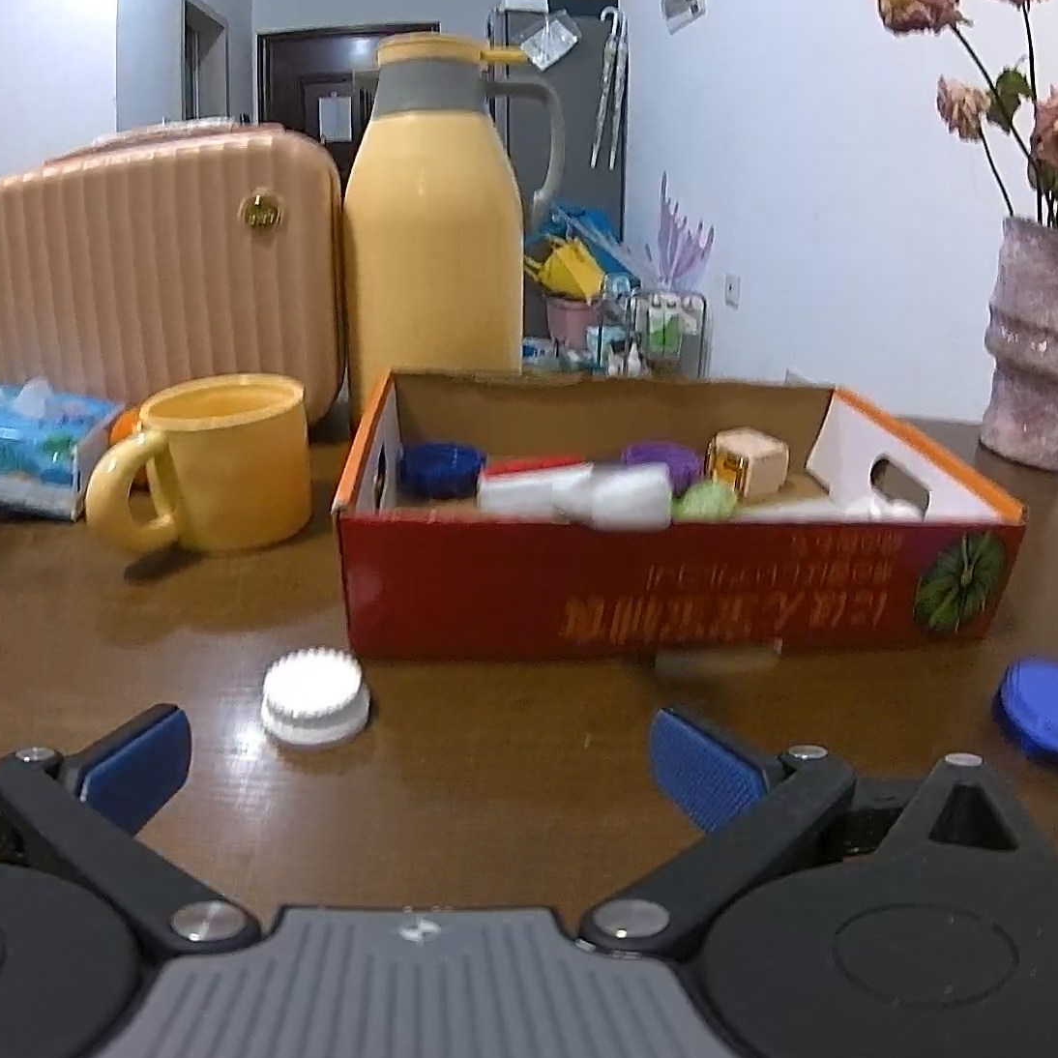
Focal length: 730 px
If a marble started at the white round lid and rolled straight toward the right edge of the photo, would it cross the photo's centre line?
Yes.
Which would need the larger protective sleeve, the white round lid or the yellow mug?
The yellow mug.
If only a small patch of counter is free, is the white round lid the worse one to put there rather than the yellow mug?
No.
If the white round lid and the yellow thermos jug swapped places, would the white round lid end up farther from the camera than it is now?
Yes.
Panning which way, left or right, would be sensible if you want the yellow mug centred in the shot?
Left.
If the only one of the yellow thermos jug and the white round lid left unmoved is the one nearest the lens, is the white round lid left unmoved?
Yes.
